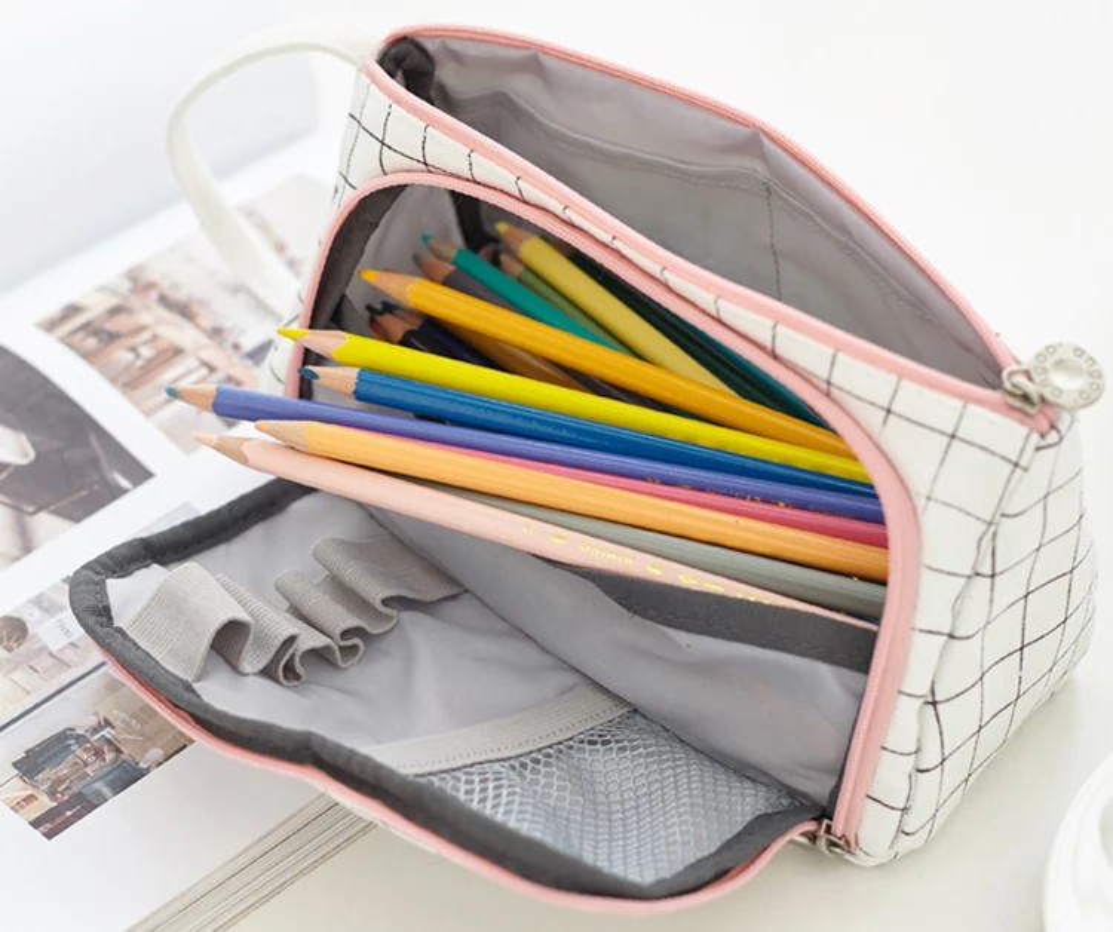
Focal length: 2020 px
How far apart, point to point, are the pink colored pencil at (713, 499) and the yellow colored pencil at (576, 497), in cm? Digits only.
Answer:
3.0
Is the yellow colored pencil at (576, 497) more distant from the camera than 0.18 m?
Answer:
Yes.
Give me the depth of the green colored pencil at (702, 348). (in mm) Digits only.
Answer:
487
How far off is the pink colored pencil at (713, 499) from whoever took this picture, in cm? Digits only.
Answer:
43.7
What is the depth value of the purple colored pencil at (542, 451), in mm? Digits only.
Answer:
449
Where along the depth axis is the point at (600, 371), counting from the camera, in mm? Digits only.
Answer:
473
